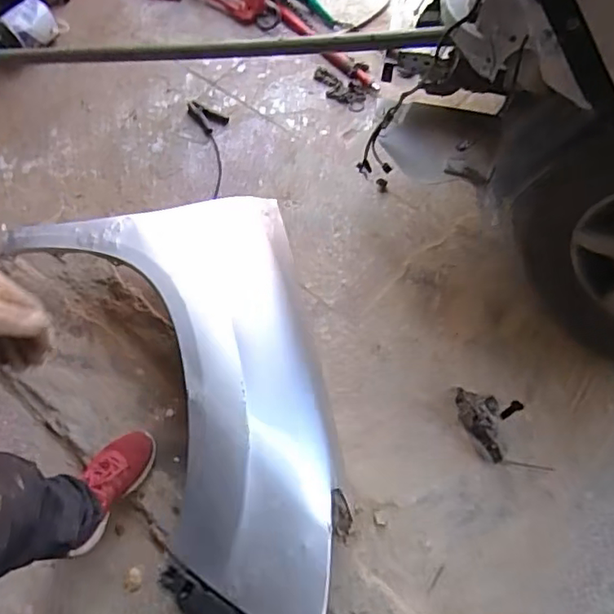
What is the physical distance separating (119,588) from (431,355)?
876 mm

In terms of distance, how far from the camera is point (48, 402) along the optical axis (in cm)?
135.9

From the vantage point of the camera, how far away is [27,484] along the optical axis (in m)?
0.83

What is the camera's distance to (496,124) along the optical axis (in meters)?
1.36

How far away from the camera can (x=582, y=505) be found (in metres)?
1.35

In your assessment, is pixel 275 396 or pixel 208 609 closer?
pixel 208 609

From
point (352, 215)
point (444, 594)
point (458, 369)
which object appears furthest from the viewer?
point (352, 215)

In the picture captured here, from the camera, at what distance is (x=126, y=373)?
140.1 cm

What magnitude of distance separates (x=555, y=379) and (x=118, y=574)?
108.1 centimetres

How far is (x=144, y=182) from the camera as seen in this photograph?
5.519 feet

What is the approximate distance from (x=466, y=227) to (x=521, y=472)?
64.6cm

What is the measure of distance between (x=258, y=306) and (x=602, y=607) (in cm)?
95.6

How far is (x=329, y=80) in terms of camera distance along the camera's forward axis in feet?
6.02

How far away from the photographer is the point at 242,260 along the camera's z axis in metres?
1.51

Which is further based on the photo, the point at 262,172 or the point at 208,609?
the point at 262,172

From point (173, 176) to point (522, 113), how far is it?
970 mm

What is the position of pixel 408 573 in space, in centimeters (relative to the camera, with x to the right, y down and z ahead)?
(20.1, 53.9, 126.4)

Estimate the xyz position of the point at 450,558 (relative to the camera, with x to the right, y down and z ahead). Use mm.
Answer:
(294, 519, 1293)

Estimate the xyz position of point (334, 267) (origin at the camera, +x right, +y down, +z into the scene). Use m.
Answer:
(0.072, -0.116, 1.571)

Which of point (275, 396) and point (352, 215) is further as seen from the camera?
point (352, 215)

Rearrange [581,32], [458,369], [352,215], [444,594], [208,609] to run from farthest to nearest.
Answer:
[352,215], [458,369], [444,594], [208,609], [581,32]

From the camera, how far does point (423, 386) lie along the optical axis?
1441 millimetres

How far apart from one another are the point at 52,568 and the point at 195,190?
40.41 inches
